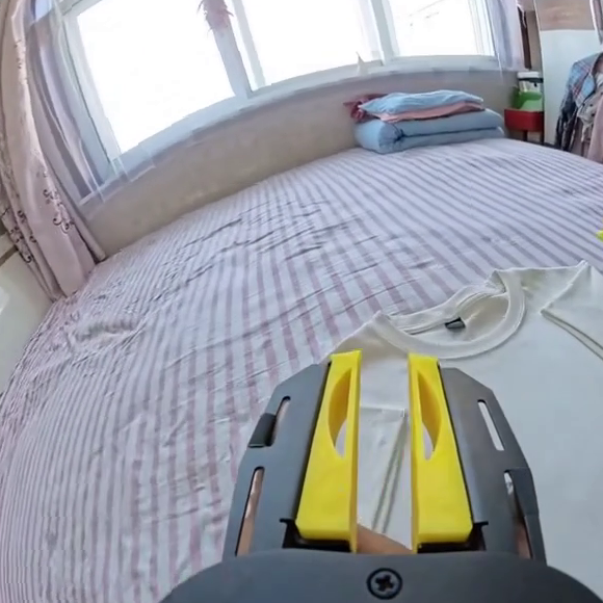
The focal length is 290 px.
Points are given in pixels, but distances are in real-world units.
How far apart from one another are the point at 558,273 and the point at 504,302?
151 mm

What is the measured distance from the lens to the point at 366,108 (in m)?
1.60

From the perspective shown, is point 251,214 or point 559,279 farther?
point 251,214

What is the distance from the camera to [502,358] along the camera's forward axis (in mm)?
344

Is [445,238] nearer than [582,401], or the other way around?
[582,401]

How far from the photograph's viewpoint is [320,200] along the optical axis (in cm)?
111.4

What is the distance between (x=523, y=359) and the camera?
12.88 inches

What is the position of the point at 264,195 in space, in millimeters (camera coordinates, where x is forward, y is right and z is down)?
(1484, -201, -537)

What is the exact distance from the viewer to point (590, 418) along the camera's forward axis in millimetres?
218

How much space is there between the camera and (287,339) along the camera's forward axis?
576mm

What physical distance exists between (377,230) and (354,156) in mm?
1074

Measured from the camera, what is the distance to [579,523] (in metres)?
0.14

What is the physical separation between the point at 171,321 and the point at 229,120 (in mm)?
1553

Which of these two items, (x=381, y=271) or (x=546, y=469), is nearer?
(x=546, y=469)

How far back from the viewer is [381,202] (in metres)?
0.92

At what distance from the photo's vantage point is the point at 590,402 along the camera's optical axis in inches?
9.11

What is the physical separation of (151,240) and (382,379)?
1.82 meters

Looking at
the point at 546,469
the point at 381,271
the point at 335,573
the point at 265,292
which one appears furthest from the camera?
the point at 265,292

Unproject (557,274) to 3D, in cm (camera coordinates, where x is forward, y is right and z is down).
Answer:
(41.4, 47.3, -7.5)

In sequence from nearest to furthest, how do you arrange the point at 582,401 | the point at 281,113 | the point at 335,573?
the point at 335,573, the point at 582,401, the point at 281,113

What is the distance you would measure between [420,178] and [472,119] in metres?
0.79

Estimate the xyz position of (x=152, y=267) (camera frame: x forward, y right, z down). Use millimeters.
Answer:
(1308, -695, -174)

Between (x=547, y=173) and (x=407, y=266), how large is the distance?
810 millimetres
